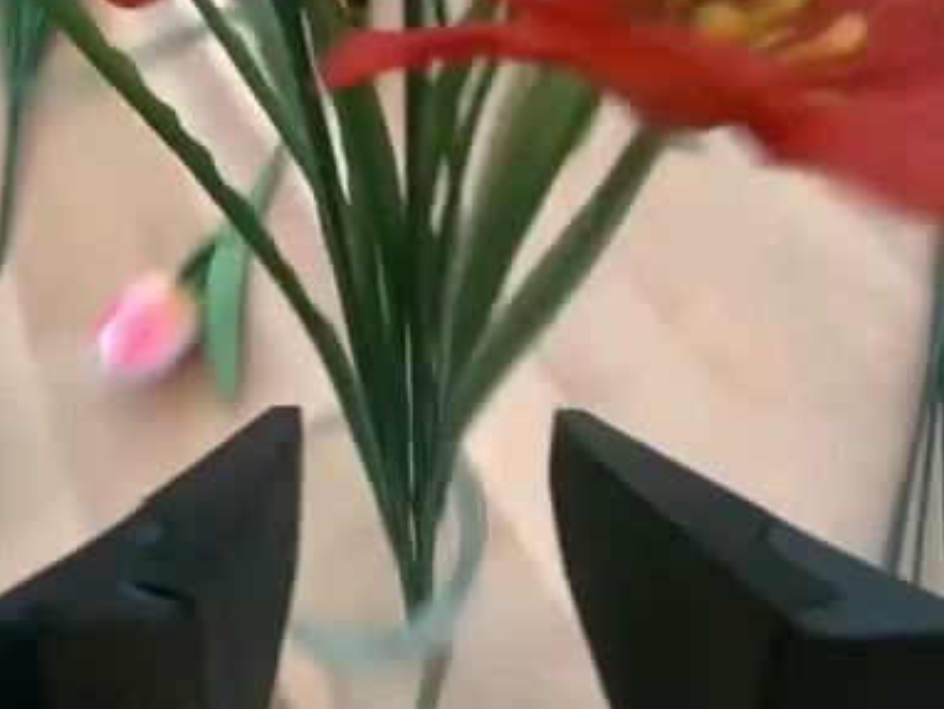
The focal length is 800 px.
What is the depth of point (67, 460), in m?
0.323
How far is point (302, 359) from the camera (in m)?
0.332
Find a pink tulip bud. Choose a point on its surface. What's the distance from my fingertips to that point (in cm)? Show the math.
Where the fingertips would meet: pixel (434, 435), depth: about 10.9 cm
Pink tulip bud: pixel (147, 329), depth: about 31.6 cm
Ahead = object depth - fingertip depth = 31.6 - 10.9 = 20.7 cm
Right of the fingertips: about -9.4 cm
Down from the fingertips: about -0.6 cm
Distance = sqrt(ahead^2 + right^2 + down^2) = sqrt(20.7^2 + (-9.4)^2 + (-0.6)^2) = 22.7 cm
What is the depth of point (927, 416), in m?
0.277
